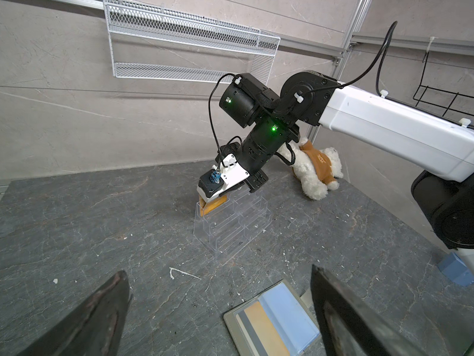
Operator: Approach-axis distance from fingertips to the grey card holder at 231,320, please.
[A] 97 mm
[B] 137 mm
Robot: B
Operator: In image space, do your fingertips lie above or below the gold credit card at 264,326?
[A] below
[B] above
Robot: B
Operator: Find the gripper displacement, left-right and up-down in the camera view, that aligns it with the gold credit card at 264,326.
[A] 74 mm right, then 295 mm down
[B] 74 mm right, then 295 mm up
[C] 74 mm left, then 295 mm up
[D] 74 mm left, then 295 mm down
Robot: A
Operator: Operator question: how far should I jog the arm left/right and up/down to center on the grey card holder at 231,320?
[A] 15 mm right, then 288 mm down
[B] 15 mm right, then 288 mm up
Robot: A
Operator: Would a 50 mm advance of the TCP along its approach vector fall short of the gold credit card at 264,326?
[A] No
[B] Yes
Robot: B
